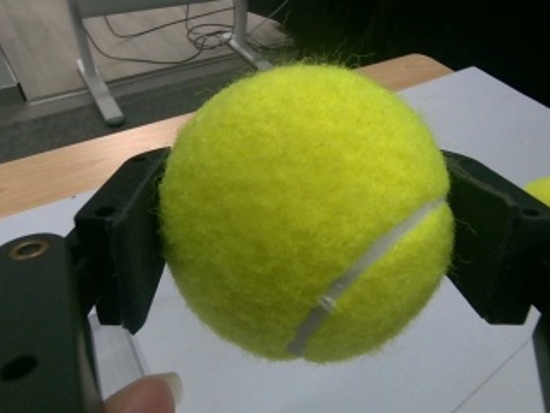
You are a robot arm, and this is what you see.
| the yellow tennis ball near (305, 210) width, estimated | 6.7cm |
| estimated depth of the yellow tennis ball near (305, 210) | 7.1cm |
